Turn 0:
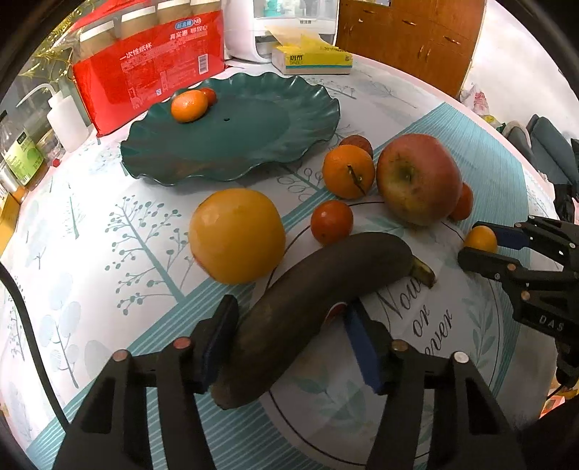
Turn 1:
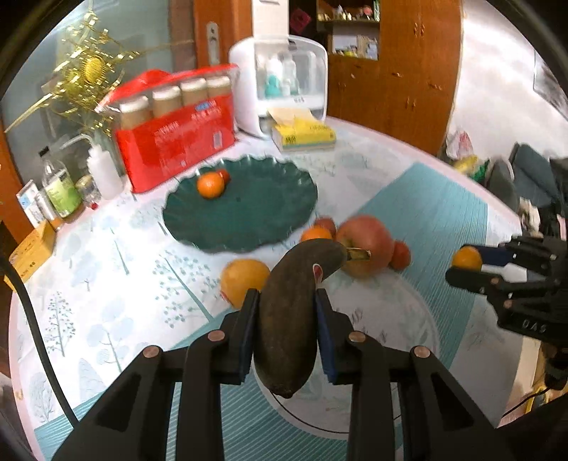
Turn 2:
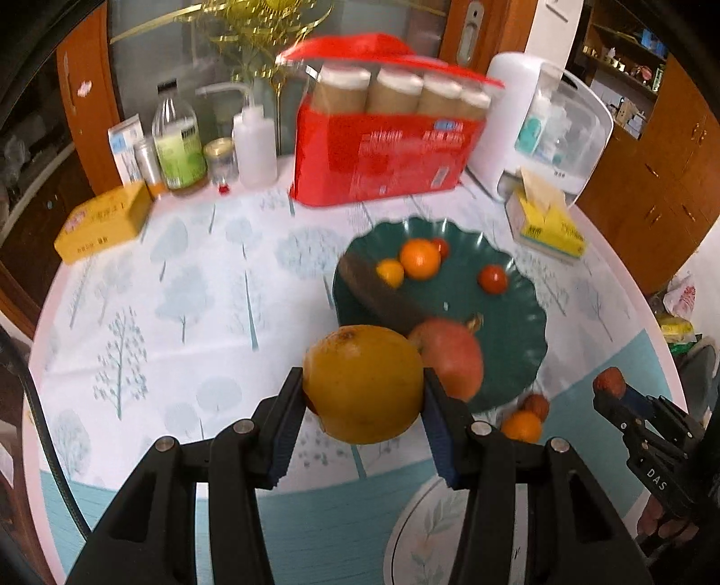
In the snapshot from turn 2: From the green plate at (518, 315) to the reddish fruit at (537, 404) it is 11cm.
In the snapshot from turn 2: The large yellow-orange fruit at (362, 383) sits 9cm from the camera.
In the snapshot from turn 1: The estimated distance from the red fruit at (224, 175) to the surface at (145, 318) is 27cm.
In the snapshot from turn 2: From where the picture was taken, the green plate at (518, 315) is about 29cm away.
